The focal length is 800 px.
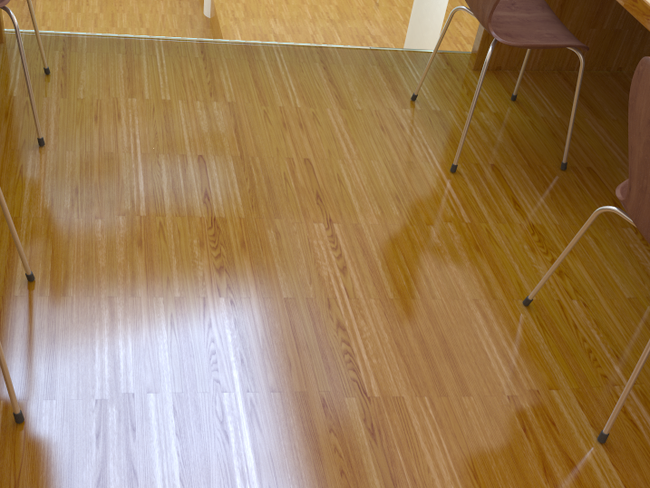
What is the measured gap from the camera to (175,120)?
245 cm

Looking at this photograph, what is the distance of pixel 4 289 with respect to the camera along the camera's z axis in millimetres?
1816

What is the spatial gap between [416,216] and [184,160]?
0.68 metres

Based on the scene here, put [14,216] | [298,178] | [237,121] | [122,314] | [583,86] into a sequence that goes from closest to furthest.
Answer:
[122,314], [14,216], [298,178], [237,121], [583,86]

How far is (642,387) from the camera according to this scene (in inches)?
73.3

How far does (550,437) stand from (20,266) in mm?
1265

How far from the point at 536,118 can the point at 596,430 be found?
4.26ft

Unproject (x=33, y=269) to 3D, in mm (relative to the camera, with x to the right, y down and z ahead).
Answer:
(-695, 61, 1878)

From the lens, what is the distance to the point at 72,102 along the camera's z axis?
245 centimetres

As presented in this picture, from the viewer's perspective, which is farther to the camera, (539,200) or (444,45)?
(444,45)

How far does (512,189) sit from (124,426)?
1367 millimetres

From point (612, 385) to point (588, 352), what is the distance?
0.10 meters

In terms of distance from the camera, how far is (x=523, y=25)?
239cm

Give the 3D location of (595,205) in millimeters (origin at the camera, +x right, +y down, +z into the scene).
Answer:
(785, -111, 2397)

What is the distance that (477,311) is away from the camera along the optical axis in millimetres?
1980

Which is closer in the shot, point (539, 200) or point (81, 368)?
point (81, 368)

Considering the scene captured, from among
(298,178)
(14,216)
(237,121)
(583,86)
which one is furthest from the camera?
(583,86)

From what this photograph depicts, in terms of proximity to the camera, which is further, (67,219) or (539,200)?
(539,200)

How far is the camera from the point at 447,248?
215cm

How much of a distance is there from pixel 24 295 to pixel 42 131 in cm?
68

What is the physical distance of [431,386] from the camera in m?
1.77

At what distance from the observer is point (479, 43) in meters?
2.90

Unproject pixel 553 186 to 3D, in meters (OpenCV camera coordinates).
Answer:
(0.68, -0.17, 2.45)
